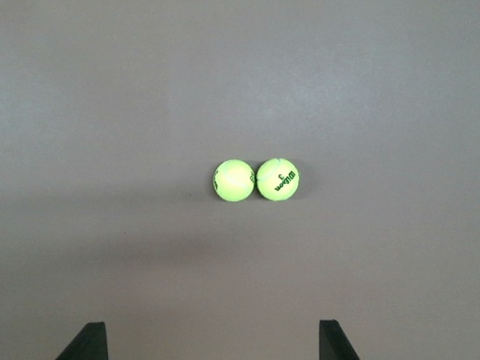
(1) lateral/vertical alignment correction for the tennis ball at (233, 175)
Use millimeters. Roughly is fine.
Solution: 9 mm right and 45 mm up
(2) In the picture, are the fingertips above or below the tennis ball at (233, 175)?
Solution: Below
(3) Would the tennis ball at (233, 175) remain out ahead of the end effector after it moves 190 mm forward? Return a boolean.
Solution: True
